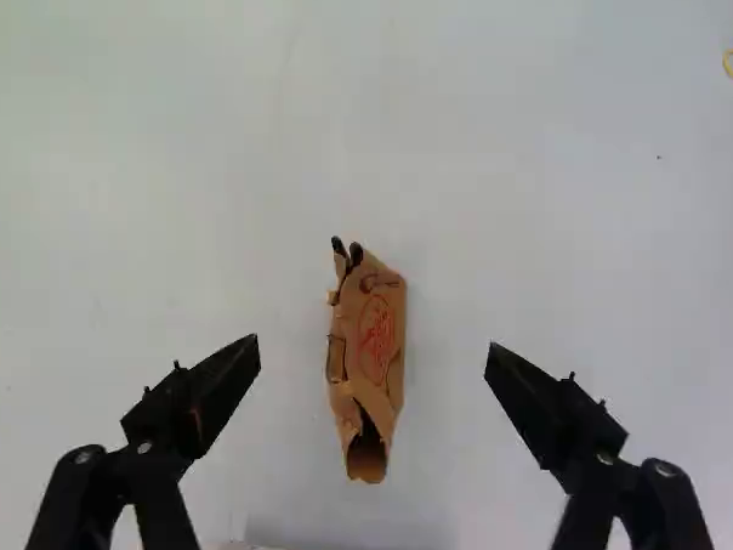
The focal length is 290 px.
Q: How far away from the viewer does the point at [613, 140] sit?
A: I'd say 873mm.
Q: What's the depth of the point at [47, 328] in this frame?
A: Looks like 742mm.
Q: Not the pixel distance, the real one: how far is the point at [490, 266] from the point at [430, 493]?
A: Straight line: 599mm.
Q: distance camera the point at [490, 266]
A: About 798mm from the camera.
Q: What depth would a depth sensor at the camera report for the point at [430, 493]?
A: About 689mm.
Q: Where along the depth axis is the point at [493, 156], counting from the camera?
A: Roughly 860mm from the viewpoint.
